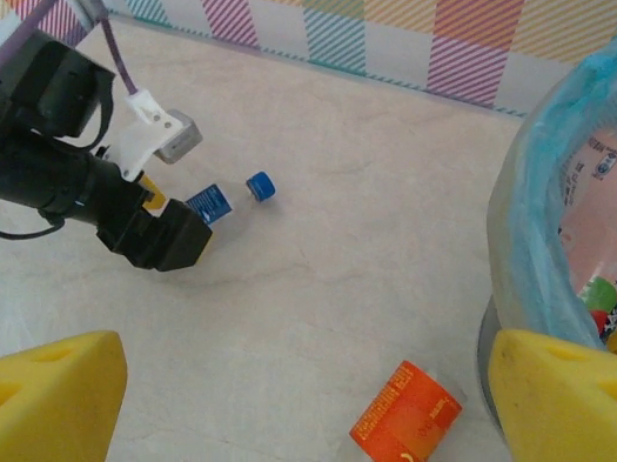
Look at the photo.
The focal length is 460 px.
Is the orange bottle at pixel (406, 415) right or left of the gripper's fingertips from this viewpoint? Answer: right
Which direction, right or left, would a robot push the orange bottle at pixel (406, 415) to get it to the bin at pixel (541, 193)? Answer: right
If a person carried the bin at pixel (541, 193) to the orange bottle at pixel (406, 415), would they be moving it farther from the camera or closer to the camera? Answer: farther
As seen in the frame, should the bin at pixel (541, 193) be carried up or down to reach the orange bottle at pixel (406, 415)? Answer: down
